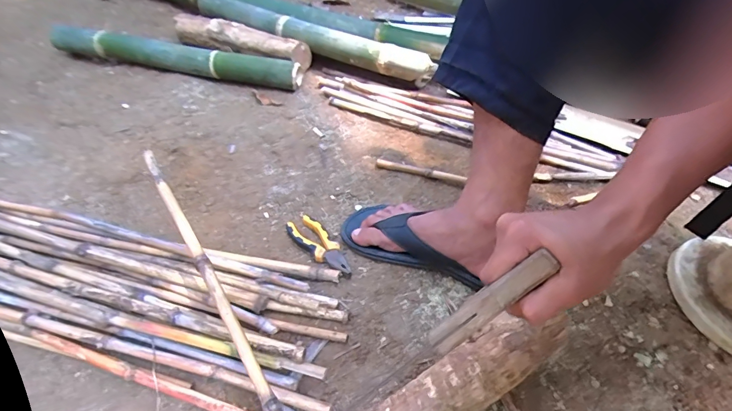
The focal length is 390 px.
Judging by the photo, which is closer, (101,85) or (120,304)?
(120,304)

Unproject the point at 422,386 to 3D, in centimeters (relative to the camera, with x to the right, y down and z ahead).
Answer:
(5.9, 19.1, 41.1)

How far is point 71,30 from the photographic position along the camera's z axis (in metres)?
1.001

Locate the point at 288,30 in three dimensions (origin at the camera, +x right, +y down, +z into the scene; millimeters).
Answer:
(-194, -436, 974)

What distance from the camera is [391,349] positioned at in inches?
19.16

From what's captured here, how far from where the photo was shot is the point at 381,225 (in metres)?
0.576

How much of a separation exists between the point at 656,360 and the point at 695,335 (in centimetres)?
6.8

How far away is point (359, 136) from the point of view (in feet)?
2.707

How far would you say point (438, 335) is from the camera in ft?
1.002

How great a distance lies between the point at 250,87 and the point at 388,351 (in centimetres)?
70.3

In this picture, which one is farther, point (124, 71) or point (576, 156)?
point (124, 71)

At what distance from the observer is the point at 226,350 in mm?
461

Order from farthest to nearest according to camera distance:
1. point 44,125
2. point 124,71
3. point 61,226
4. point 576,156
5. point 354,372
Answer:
point 124,71
point 44,125
point 576,156
point 61,226
point 354,372

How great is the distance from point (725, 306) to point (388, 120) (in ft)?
2.041

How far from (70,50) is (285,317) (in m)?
1.010

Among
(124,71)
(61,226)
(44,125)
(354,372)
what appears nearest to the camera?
(354,372)

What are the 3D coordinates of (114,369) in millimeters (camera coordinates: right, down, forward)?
(-296, 193, 461)

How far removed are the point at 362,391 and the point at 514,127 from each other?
14.08 inches

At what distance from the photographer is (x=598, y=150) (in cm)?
77.2

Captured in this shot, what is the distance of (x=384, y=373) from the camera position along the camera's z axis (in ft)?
1.542

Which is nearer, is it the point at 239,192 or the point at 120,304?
the point at 120,304

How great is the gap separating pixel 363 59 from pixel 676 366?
0.784 metres

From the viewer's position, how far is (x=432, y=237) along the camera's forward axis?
1.721ft
